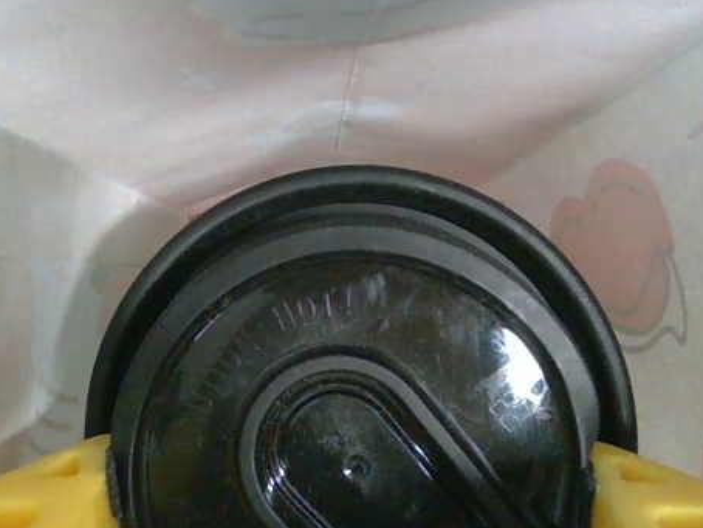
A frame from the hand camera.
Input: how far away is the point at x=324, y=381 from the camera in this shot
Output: It's 3.2 inches away.
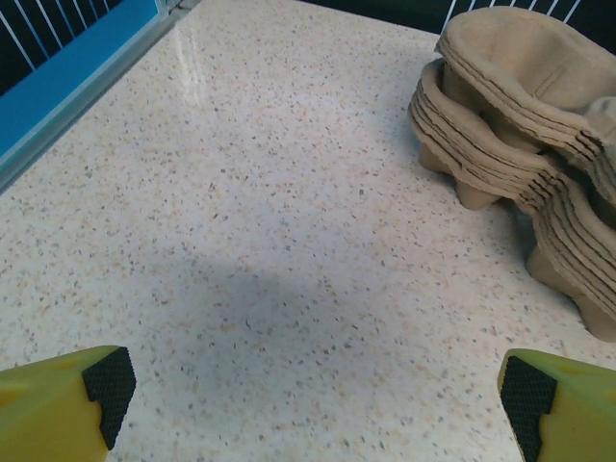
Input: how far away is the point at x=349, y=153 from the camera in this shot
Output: It's 11.3 inches away.
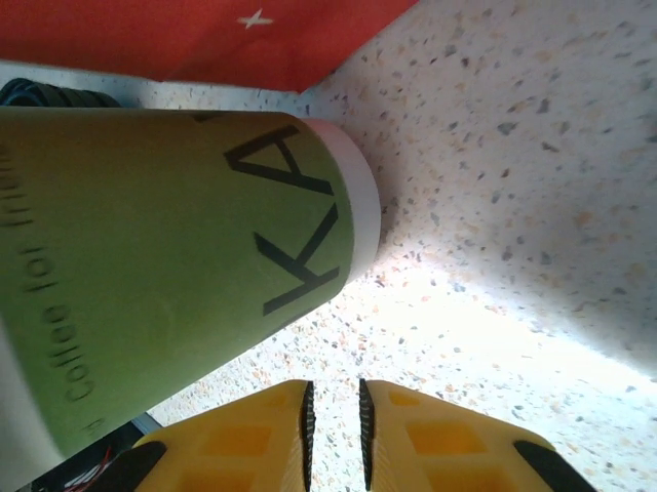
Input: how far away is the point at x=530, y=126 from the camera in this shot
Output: It's 4.0 inches away.
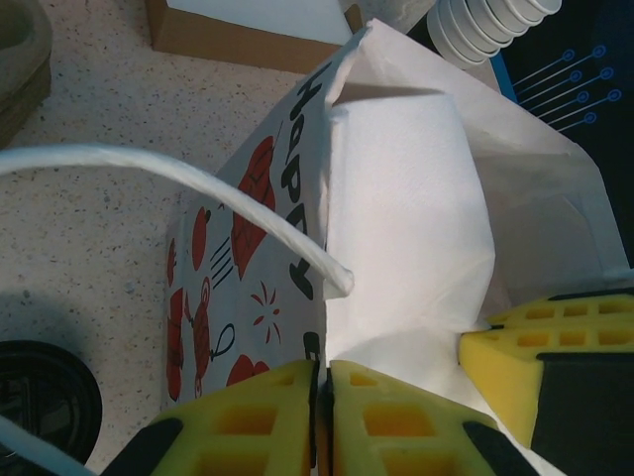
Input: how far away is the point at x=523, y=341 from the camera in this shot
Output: It's 5.5 inches away.
